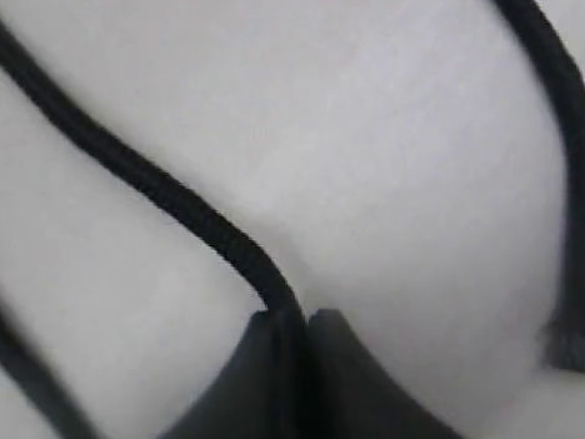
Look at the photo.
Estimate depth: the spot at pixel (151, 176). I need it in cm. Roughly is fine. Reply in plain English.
Looking through the camera, the spot at pixel (151, 176) is about 14 centimetres away.
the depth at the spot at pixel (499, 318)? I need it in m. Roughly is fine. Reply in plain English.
The depth of the spot at pixel (499, 318) is 0.13 metres.
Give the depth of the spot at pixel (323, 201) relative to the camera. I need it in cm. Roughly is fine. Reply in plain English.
From the lens, the spot at pixel (323, 201) is about 14 centimetres away.
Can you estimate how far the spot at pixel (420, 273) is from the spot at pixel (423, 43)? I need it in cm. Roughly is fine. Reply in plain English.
The distance separating the spot at pixel (423, 43) and the spot at pixel (420, 273) is roughly 5 centimetres.
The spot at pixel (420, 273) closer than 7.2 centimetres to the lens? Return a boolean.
false
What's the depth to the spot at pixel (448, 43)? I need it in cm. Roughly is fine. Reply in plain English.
Measured from the camera, the spot at pixel (448, 43) is 14 centimetres away.
